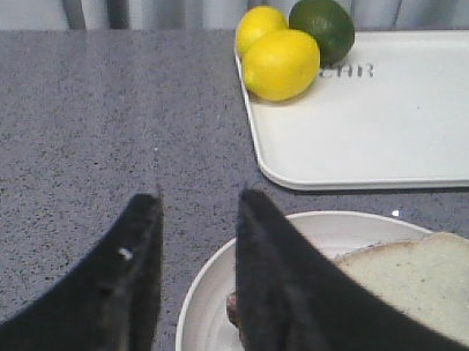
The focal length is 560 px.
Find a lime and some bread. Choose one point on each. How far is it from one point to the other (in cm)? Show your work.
Lime: pixel (319, 17), depth ~ 57.8 cm
Bread: pixel (440, 278), depth ~ 28.7 cm
Gap in the image plane ~ 17.2 cm
Depth gap = 57.8 - 28.7 = 29.1 cm
Total distance = sqrt(gap in the image plane**2 + depth gap**2) = sqrt(17.2**2 + 29.1**2) = 33.8 cm
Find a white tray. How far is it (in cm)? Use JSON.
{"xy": [427, 107], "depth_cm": 53.4}
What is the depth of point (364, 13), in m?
0.710
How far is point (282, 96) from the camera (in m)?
0.524
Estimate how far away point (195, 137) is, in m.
0.497
